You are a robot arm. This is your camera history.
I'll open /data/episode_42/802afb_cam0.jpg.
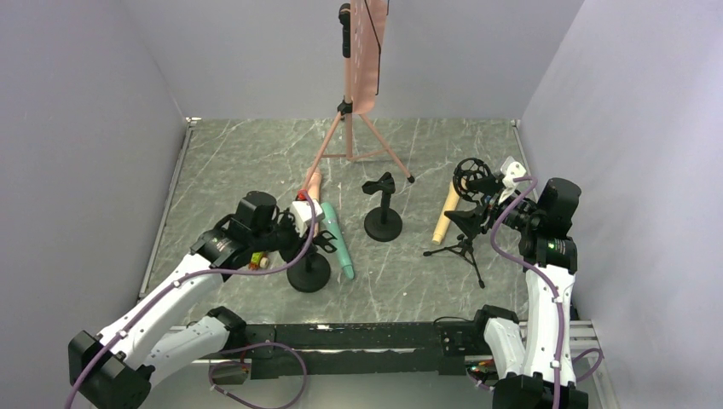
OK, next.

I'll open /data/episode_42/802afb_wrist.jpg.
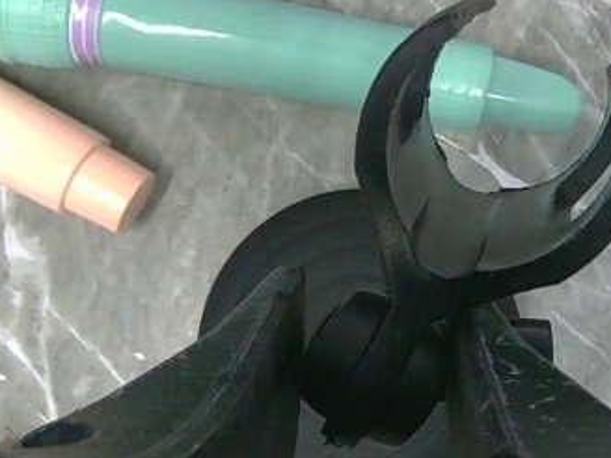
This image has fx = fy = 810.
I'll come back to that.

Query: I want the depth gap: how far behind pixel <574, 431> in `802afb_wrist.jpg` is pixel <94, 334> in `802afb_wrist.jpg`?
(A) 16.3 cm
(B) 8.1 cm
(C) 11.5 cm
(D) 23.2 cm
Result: D
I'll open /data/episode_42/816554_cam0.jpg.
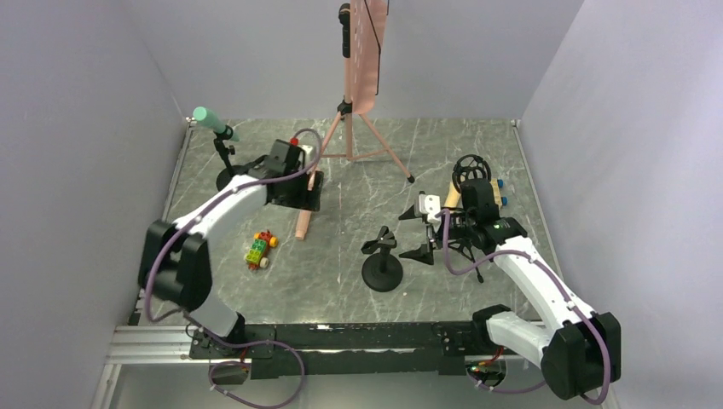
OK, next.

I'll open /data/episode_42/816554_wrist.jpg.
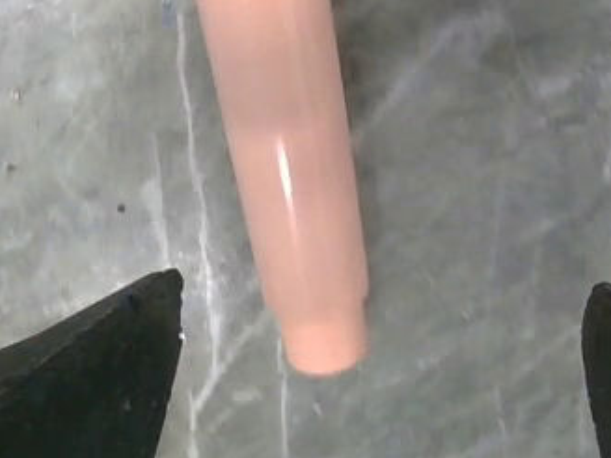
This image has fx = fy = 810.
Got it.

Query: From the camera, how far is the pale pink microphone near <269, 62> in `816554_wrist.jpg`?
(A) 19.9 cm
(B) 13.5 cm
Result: A
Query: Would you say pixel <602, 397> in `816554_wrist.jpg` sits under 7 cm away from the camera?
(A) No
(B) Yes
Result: A
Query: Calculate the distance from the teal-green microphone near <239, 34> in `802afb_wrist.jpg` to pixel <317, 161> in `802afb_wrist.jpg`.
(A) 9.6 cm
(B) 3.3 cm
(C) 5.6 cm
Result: C
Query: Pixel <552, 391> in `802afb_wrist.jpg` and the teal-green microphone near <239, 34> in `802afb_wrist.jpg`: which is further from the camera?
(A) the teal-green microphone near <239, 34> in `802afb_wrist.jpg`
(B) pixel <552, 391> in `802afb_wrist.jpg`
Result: A
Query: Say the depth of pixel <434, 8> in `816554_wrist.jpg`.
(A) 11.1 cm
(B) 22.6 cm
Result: B
